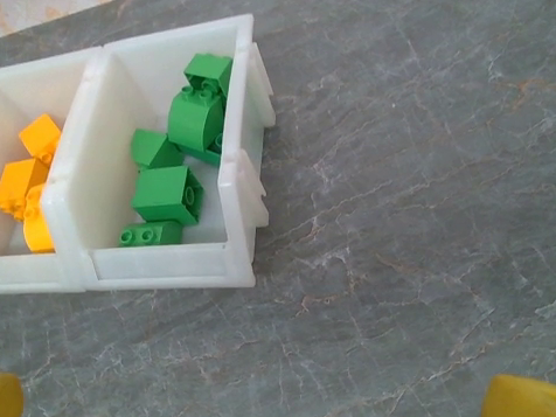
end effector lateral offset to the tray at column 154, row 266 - 6.1 centimeters to the left
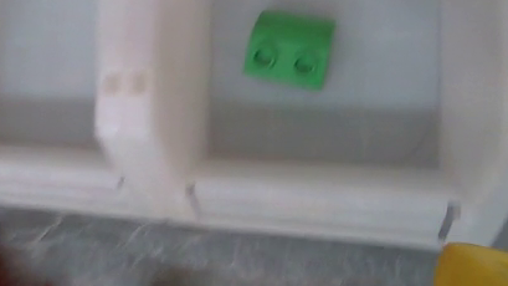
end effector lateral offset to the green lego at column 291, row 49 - 3.9 centimeters to the right
